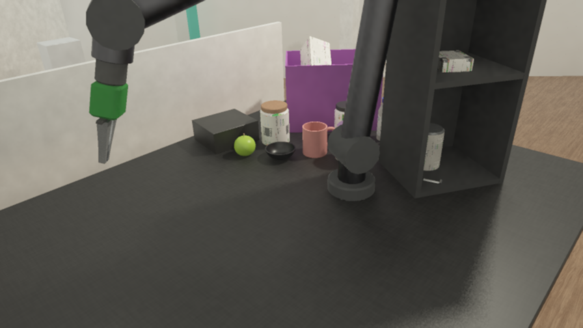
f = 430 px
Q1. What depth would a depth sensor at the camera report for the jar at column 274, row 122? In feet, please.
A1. around 4 feet

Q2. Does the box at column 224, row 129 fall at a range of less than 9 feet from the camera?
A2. yes

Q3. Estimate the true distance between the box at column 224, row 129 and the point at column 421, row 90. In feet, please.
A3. around 2 feet

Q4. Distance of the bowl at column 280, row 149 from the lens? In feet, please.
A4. around 4 feet

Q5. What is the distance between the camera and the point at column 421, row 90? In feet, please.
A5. around 3 feet

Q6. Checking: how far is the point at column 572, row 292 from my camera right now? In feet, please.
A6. around 6 feet

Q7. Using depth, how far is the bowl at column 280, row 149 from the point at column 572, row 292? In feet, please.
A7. around 5 feet

